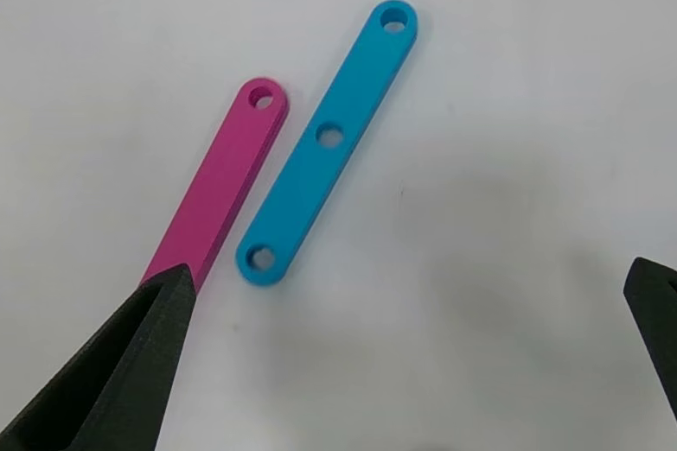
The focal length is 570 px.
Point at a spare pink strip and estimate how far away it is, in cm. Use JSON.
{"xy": [224, 173], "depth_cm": 20.0}
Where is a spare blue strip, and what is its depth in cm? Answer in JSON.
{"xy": [325, 141], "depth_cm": 20.4}
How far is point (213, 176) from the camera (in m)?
0.200
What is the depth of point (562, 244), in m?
0.192
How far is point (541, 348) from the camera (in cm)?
18.5
